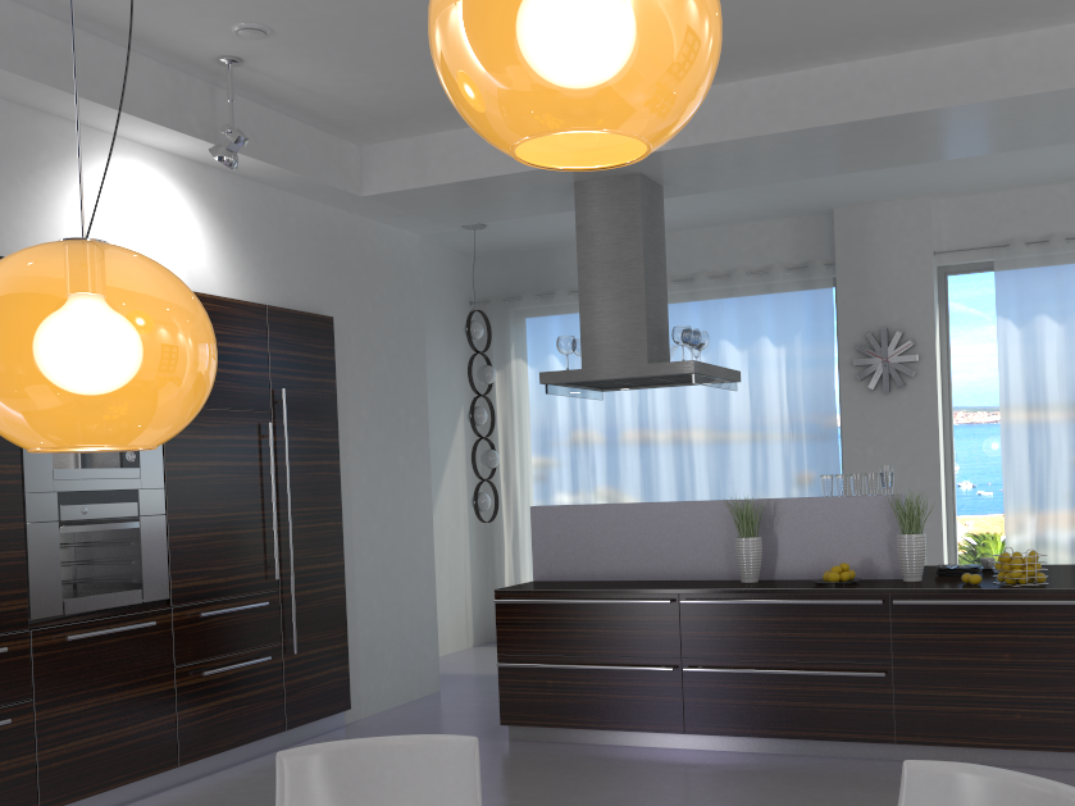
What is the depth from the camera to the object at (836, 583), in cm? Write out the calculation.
Opposite edges: (813, 582), (858, 583)
Physical span across the view ~ 23.6 cm
Span in pixels = sqrt((858 - 813)**2 + (583 - 582)**2) = 45 px
Focal length ~ 1140 px
Distance from the camera = focal length * physical span / span in pixels = 1140 * 23.6 / 45 = 597.9 cm
